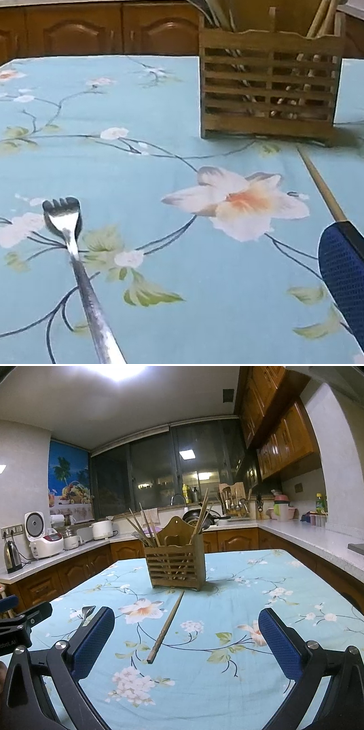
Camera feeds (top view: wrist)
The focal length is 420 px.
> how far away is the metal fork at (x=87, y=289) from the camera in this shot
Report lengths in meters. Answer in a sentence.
The z-distance from the camera to the metal fork at (x=87, y=289) is 0.247 m.
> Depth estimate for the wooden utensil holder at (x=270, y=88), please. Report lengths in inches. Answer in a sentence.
From where the picture was taken, the wooden utensil holder at (x=270, y=88) is about 15.9 in away.
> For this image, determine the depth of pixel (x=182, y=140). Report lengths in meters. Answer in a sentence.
From where the picture was taken, pixel (x=182, y=140) is about 0.427 m away.
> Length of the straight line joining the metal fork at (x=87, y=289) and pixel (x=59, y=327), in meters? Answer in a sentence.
Measured point to point, the metal fork at (x=87, y=289) and pixel (x=59, y=327) are 0.034 m apart.
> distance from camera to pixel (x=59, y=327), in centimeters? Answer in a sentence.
Pixel (x=59, y=327) sits 21.9 cm from the camera.
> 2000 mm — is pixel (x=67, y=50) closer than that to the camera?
Yes
